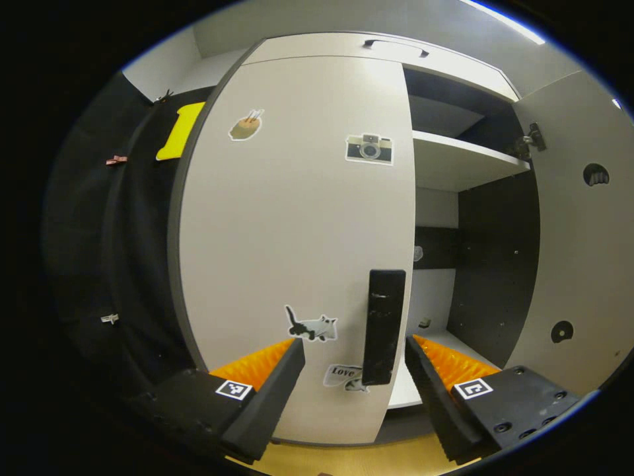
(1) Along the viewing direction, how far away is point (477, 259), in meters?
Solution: about 0.385 m
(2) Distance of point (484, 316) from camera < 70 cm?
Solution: yes
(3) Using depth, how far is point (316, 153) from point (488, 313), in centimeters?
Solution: about 48.2 cm
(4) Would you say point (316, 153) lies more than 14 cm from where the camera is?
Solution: yes
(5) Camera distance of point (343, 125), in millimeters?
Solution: about 199 mm
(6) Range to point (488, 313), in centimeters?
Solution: about 31.9 cm
